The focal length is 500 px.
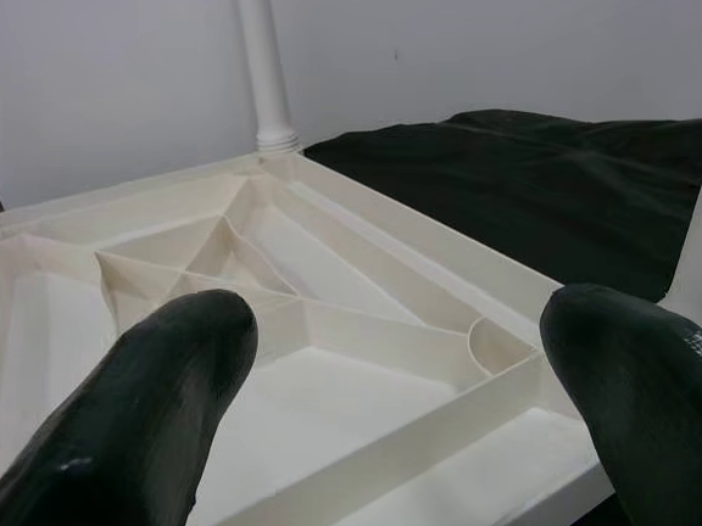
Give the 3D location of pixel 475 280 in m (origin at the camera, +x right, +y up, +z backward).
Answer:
(0.076, -0.011, -0.304)

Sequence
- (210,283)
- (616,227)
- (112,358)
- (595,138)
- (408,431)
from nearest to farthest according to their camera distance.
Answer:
(112,358) < (408,431) < (210,283) < (616,227) < (595,138)

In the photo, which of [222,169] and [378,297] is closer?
[378,297]

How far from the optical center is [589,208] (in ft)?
1.520

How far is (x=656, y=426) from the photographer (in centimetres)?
7.1

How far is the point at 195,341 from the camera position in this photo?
3.07 inches

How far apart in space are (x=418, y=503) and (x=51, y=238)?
38.9 cm

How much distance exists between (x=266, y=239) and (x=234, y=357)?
34.9cm

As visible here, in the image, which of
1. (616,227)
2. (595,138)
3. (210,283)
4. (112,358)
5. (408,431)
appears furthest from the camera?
(595,138)

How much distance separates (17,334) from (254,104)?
1.284 feet

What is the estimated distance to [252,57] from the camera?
1.926 feet

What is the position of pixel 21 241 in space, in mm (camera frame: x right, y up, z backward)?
(-269, 17, -405)

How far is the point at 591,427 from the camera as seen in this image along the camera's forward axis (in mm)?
90

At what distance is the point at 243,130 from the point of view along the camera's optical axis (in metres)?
0.613

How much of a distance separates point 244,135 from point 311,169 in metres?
0.138

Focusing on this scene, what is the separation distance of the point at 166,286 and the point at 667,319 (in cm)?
29.5

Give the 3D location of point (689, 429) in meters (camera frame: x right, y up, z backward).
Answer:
(0.044, -0.022, -0.064)

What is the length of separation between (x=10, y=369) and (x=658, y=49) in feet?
3.342

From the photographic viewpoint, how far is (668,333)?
0.071m

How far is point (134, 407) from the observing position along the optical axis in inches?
2.39

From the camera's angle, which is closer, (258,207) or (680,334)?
(680,334)

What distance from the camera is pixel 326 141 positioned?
668 millimetres

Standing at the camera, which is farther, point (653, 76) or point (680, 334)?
point (653, 76)
